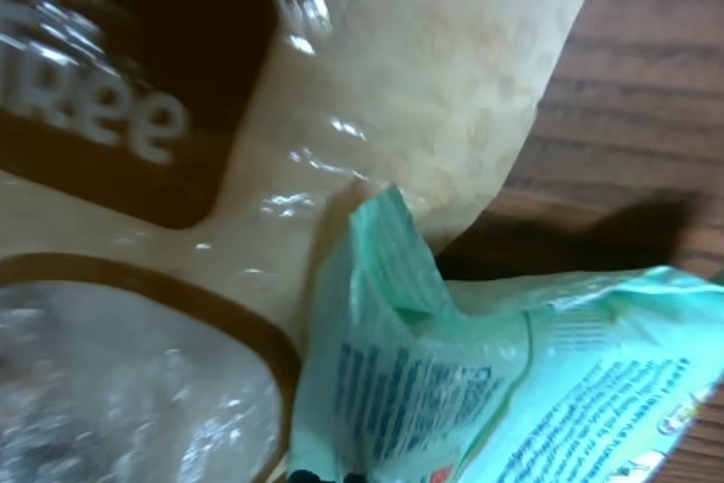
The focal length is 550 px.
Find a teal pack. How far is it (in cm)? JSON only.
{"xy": [503, 396], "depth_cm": 8.9}
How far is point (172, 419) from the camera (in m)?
0.108
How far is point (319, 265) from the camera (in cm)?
9.4
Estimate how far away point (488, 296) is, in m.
0.084
